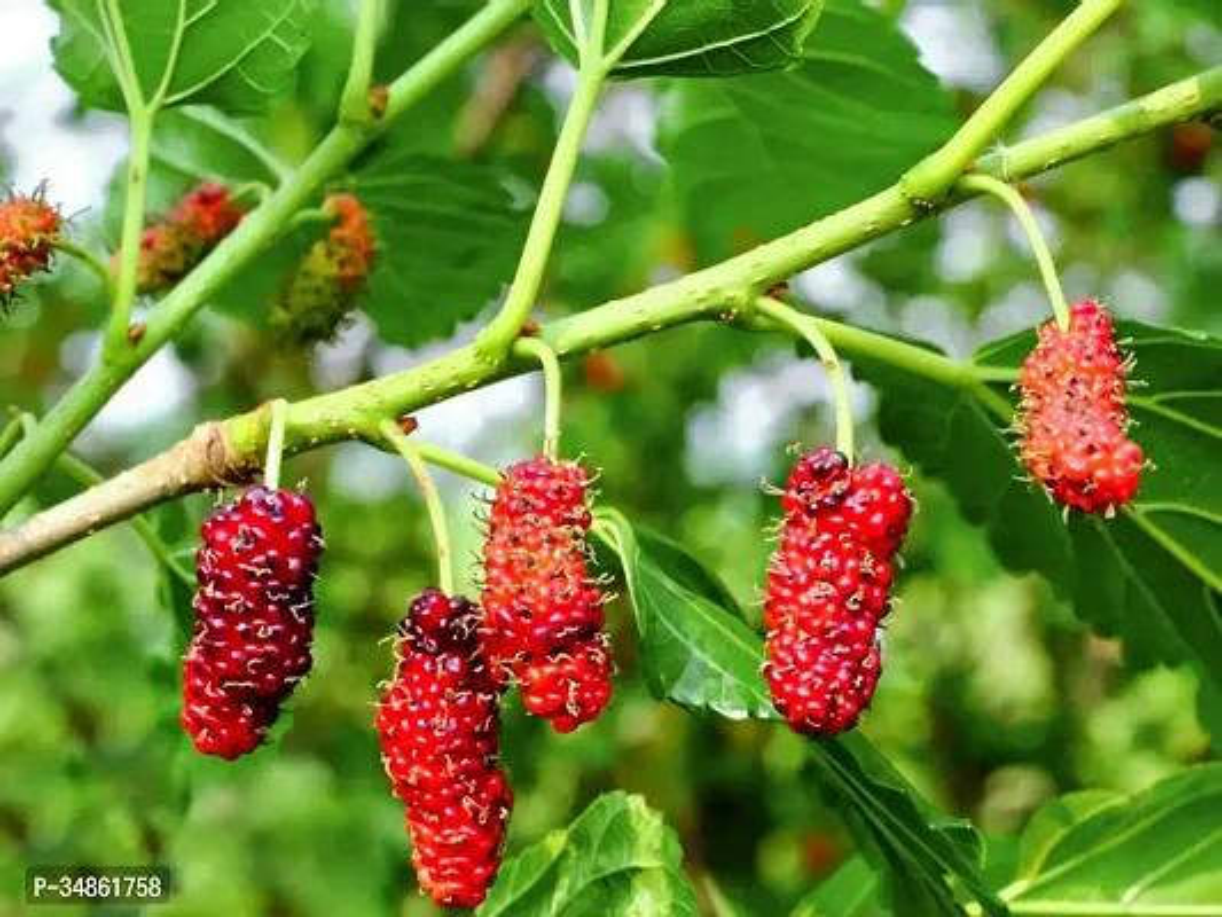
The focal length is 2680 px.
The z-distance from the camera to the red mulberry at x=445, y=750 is 23.7 cm.
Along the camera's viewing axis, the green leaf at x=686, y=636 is 26.8 cm out.
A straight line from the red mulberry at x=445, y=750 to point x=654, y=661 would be 3.5 cm long.
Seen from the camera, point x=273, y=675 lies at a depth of 23.7 cm.
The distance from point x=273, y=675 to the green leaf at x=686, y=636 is 4.9 cm.
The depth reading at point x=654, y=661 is 26.6 cm.
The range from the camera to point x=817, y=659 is 23.3 cm.
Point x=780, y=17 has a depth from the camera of 25.7 cm.
